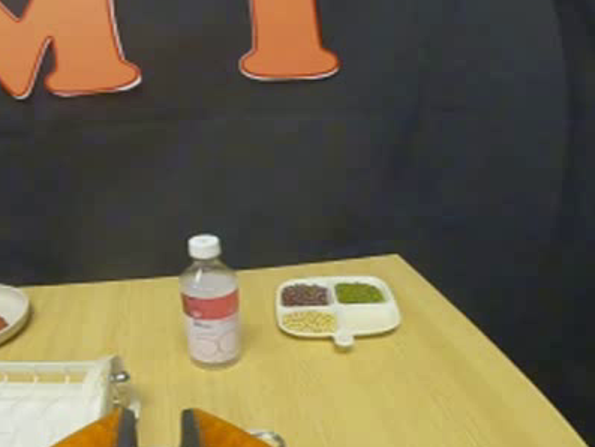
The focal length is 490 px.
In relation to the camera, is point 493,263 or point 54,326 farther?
point 493,263

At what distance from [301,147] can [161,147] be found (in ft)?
0.690

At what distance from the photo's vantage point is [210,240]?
465 mm

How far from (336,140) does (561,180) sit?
47.6cm

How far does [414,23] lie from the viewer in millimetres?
708

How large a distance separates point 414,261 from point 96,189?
550 millimetres

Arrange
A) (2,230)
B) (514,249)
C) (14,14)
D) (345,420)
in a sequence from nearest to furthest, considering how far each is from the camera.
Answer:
(345,420), (14,14), (2,230), (514,249)

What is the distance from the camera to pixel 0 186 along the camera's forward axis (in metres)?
0.649

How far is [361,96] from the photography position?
0.731 metres

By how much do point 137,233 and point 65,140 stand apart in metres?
0.199

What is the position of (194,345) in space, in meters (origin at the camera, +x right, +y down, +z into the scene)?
(-0.105, 0.148, 0.495)

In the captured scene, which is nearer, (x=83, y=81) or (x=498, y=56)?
(x=83, y=81)

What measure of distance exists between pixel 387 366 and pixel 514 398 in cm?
15.4

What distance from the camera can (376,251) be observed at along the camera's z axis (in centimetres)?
83.5

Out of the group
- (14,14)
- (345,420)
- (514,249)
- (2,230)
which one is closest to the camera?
(345,420)

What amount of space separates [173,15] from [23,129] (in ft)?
0.963

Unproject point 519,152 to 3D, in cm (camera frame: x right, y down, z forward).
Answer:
(41.1, -14.5, 82.0)

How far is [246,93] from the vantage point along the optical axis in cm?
68.8

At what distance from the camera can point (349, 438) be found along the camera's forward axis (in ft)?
1.361

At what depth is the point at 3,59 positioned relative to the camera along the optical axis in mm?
579

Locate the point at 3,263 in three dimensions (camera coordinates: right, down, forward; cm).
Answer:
(-47.4, 7.3, 69.4)

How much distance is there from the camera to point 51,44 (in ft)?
1.937
